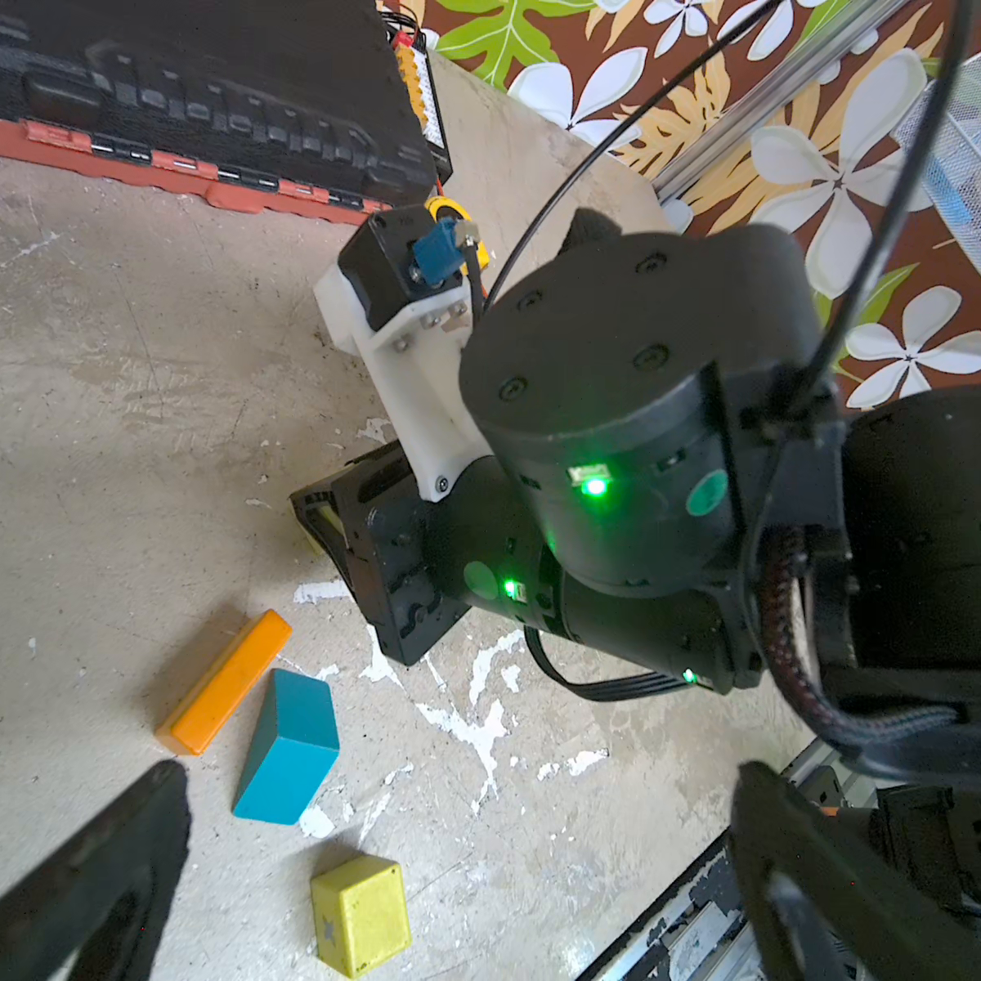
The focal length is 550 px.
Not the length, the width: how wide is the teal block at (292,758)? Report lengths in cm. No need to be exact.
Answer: About 4 centimeters.
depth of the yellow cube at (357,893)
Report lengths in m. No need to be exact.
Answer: The camera is 0.23 meters from the yellow cube at (357,893).
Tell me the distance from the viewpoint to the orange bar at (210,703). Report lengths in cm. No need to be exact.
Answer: Looks like 21 centimeters.
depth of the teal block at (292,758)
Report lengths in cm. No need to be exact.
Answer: Somewhere near 23 centimeters.
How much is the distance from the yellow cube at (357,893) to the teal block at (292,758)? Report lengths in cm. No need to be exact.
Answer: Best guess: 6 centimeters.
